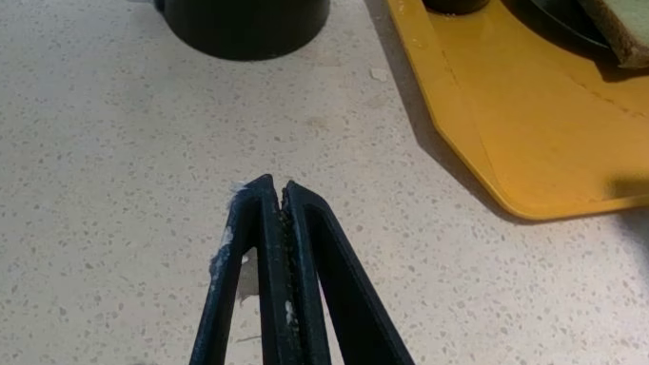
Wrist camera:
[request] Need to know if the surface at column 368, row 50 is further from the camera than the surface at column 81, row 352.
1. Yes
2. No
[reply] 1.
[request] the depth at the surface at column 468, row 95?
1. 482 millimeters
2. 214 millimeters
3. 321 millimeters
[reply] 1.
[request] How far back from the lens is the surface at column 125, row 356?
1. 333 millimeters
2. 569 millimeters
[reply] 1.
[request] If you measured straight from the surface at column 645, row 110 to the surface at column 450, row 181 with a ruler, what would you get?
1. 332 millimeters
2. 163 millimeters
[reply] 2.
